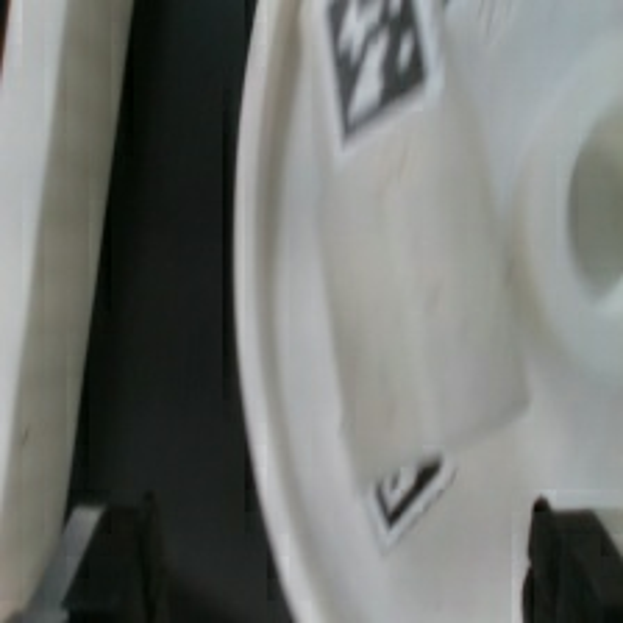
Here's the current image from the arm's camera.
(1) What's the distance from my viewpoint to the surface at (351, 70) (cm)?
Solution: Roughly 10.6 cm
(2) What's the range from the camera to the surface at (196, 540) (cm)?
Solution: Roughly 15.5 cm
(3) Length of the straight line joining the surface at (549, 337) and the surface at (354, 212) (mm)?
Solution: Roughly 68 mm
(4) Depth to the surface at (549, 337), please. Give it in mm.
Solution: Roughly 129 mm
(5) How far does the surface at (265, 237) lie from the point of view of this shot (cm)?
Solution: Roughly 14.3 cm
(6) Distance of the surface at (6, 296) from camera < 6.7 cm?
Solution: No
